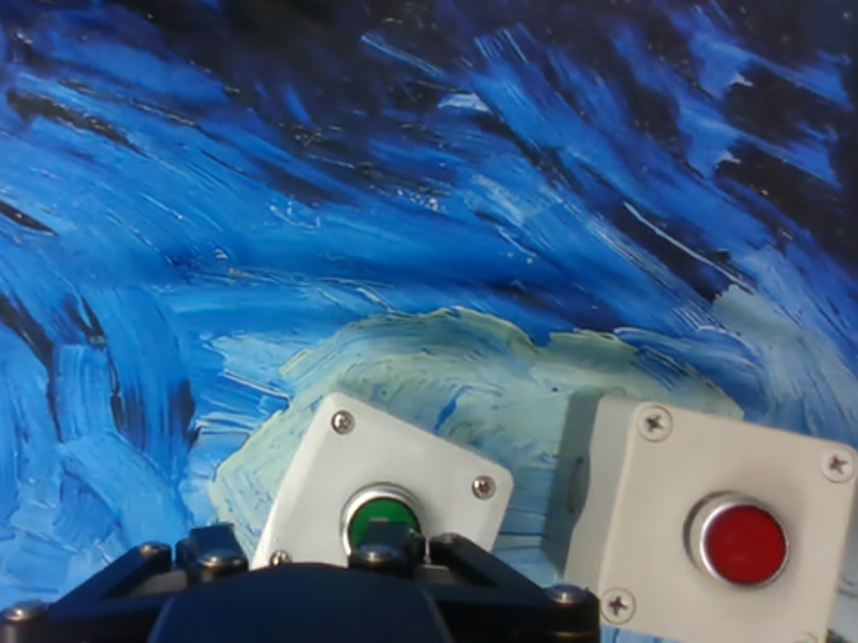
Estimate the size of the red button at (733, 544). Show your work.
Real size ≈ 2.4 cm
Endpoints: (704, 544), (786, 544)
Apparent size = 786 − 704 = 82 px
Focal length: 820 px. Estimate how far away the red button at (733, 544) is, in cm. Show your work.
Distance from the camera = focal length × real size ÷ apparent size = 820 × 2.4 ÷ 82 = 24.0 cm
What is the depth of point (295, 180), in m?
0.35
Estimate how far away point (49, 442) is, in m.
0.35
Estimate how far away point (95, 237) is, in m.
0.35
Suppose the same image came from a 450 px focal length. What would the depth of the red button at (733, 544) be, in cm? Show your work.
Distance from the camera = focal length × real size ÷ apparent size = 450 × 2.4 ÷ 82 = 13.2 cm
